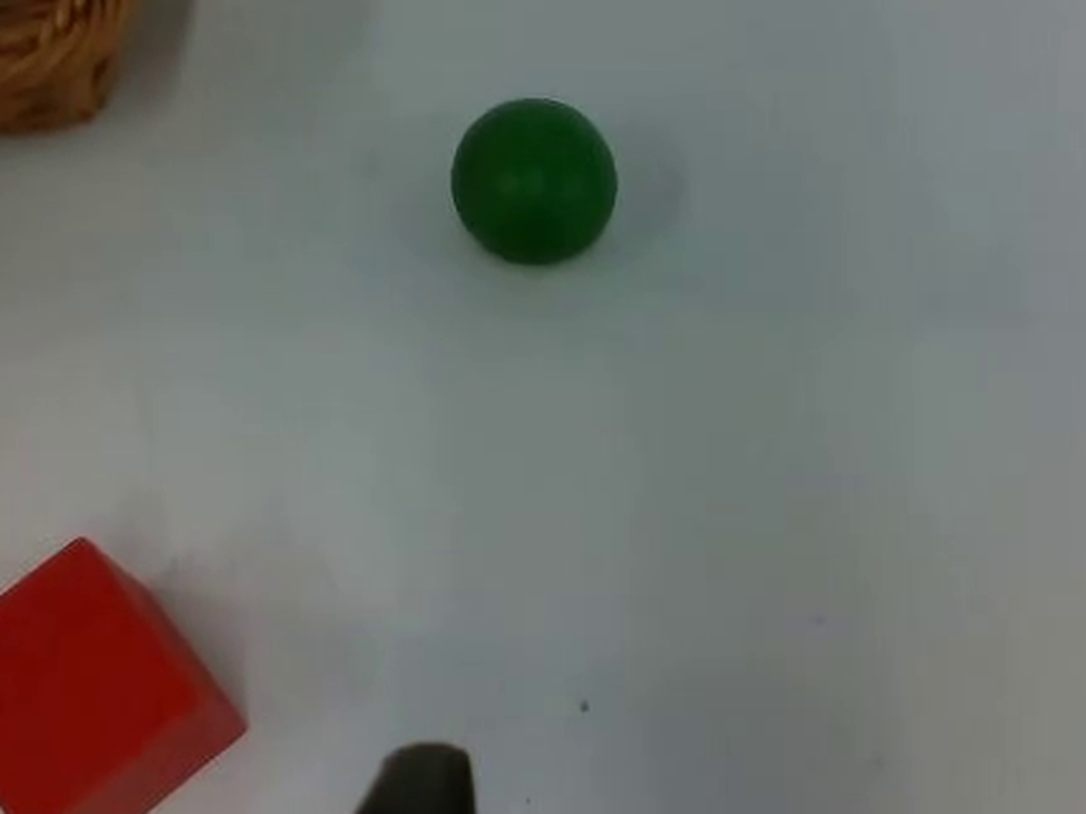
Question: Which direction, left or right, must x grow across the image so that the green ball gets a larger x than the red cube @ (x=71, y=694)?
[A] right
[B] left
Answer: A

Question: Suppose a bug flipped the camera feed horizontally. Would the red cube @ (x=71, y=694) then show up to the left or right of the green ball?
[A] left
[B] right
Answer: B

